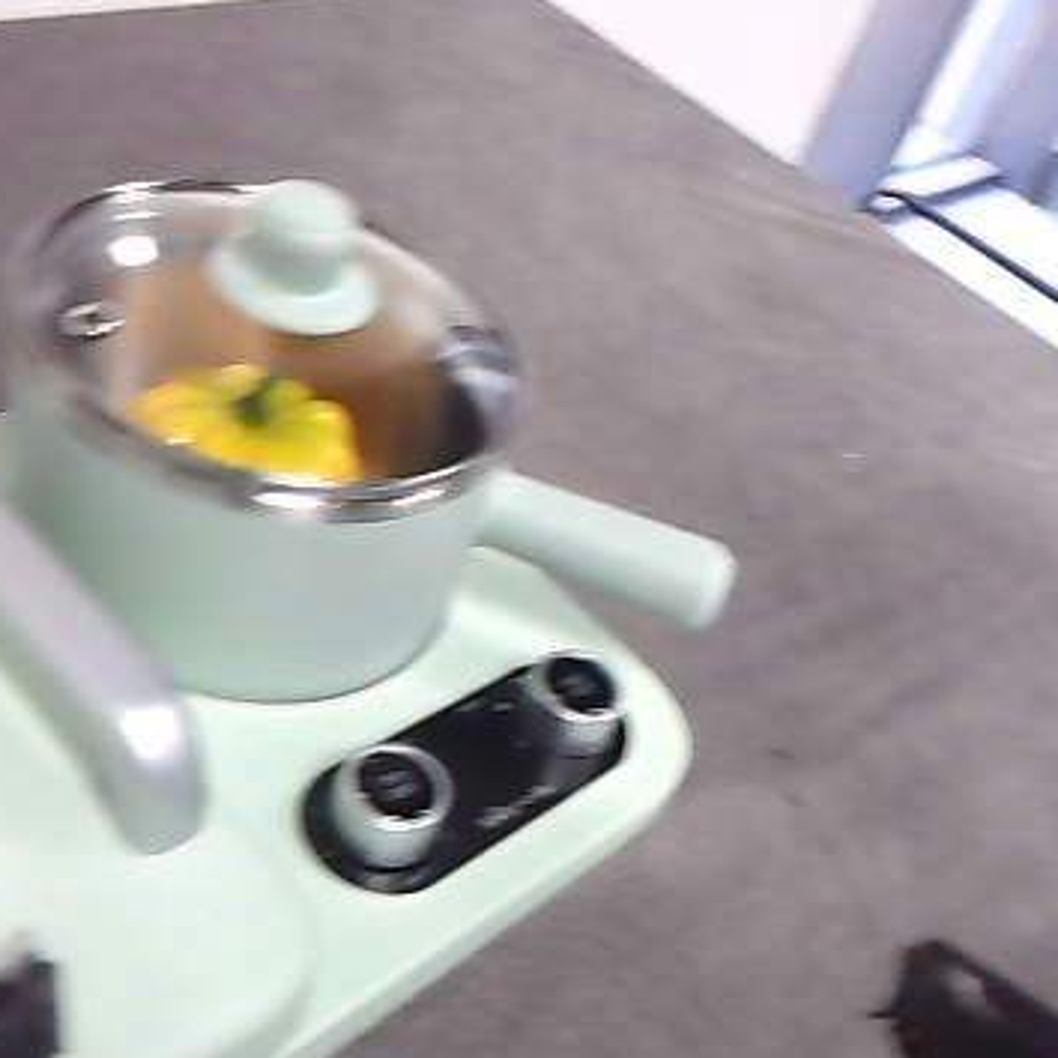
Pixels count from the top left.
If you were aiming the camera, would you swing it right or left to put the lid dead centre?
left

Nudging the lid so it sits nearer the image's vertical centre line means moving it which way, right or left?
right

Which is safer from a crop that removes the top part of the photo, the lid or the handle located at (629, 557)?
the handle

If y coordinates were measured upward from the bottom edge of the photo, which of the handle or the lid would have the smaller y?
the handle

